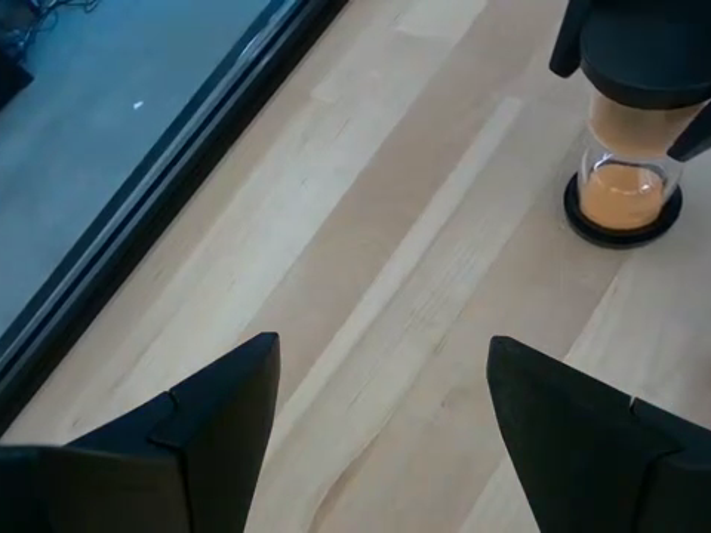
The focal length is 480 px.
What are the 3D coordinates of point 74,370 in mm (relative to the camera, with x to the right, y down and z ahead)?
(-172, 64, 285)

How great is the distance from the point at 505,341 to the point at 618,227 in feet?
0.464

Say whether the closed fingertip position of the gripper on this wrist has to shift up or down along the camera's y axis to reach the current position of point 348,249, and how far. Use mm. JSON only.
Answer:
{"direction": "up", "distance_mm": 29}

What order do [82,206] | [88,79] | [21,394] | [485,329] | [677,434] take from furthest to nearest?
[88,79] → [82,206] → [21,394] → [485,329] → [677,434]

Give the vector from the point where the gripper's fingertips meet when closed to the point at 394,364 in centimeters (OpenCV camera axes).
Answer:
(1.2, 2.6, 11.6)

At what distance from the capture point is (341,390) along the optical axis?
0.229m

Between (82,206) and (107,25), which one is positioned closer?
(82,206)

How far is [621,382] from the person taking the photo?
0.635 feet

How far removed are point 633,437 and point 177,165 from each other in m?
0.296

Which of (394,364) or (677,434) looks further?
(394,364)

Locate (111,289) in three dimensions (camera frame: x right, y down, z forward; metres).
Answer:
(-0.156, 0.015, 0.299)

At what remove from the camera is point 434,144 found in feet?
0.888

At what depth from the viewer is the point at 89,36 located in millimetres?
2214

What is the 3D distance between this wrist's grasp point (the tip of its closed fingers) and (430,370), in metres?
0.117

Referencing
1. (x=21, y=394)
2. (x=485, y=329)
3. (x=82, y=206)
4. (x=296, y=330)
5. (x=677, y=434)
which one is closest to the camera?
(x=677, y=434)

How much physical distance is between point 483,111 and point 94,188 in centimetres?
180.6

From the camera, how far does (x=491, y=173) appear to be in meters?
0.252

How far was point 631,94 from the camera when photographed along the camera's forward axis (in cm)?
13.8

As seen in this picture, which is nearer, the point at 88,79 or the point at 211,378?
the point at 211,378

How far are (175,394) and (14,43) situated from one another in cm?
307.1

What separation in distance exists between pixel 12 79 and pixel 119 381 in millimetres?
2617

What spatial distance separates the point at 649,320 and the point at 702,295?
0.023m

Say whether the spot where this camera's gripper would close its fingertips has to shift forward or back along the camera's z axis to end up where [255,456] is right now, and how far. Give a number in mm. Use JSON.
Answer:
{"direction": "back", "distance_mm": 22}

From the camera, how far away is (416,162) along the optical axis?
0.270m

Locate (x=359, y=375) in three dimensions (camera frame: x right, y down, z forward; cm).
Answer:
(0.2, 5.2, 22.9)

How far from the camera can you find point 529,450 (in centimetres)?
8.7

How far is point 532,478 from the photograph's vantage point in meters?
0.087
